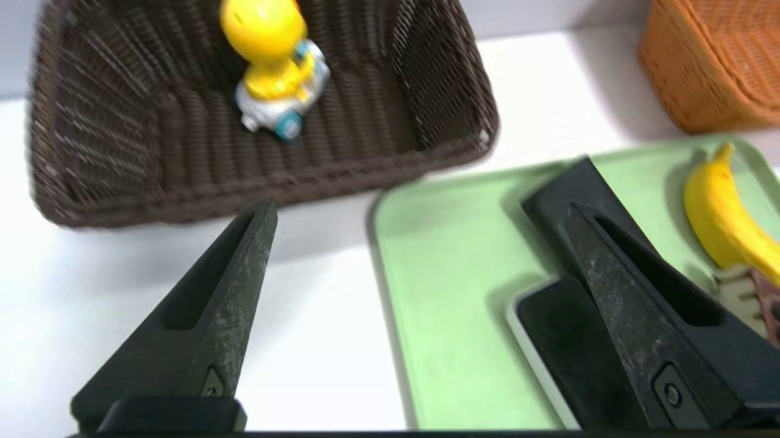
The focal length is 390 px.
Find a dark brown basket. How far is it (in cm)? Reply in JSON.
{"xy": [109, 182], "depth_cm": 28.0}
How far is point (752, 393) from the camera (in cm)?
6.1
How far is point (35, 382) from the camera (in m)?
0.286
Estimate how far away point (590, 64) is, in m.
0.427
